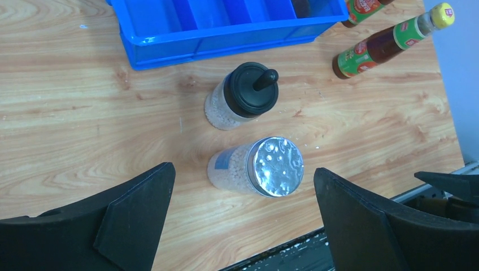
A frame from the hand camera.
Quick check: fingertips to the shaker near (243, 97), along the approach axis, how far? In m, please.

0.124 m.

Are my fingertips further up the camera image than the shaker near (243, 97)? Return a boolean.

False.

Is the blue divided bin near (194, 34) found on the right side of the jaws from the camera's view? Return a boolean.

False

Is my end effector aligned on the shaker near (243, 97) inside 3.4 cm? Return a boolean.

False

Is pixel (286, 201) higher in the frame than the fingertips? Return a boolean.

False.

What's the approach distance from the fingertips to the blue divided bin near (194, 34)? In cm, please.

18.9 cm.

